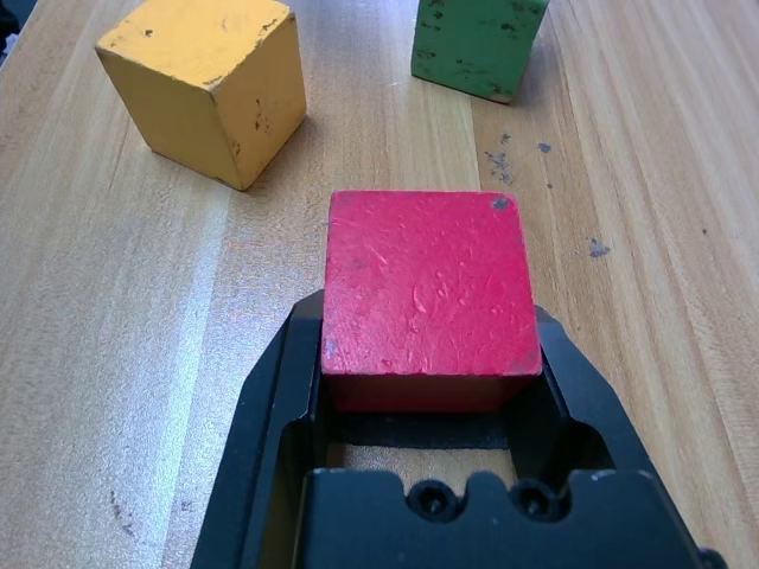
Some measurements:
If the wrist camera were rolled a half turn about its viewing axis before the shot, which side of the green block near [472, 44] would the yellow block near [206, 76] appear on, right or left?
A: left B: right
B: right

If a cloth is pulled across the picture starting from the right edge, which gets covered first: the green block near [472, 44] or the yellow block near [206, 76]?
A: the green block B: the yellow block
A: the green block

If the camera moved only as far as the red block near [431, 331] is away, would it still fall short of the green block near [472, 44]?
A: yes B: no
A: yes

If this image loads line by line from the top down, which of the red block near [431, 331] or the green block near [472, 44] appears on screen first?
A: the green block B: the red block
A: the green block

